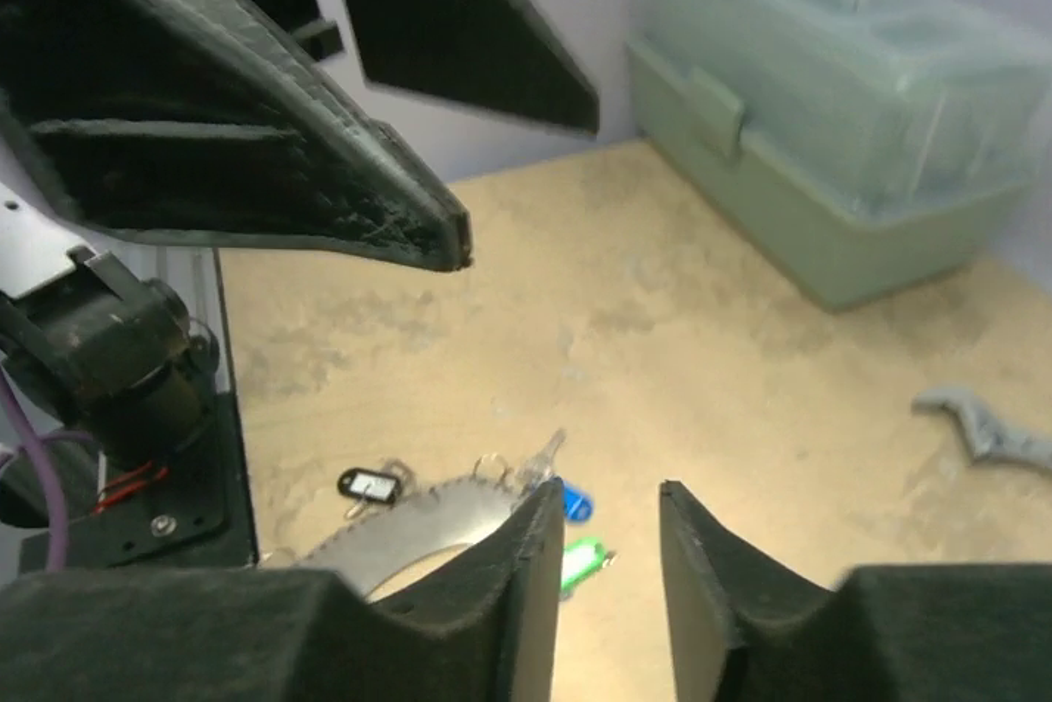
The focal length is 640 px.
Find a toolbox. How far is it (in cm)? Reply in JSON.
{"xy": [849, 111], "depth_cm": 48.6}
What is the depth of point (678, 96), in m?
0.670
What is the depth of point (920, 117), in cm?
45.3
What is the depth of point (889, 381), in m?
0.532
